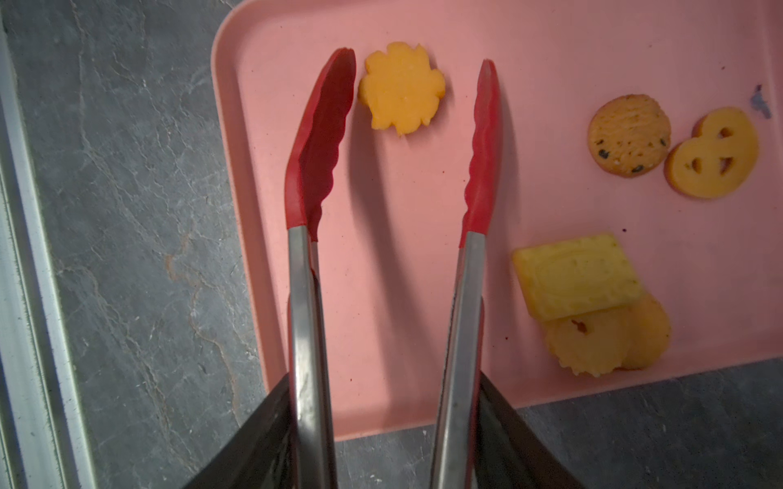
Q: What's the sideways correction so the jaws line up with the pink tray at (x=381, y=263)?
A: left 0.3 centimeters
Q: In gripper coordinates, how is the flower-shaped cookie offset from the fingertips?
A: right 0.7 centimeters, up 8.9 centimeters, forward 9.5 centimeters
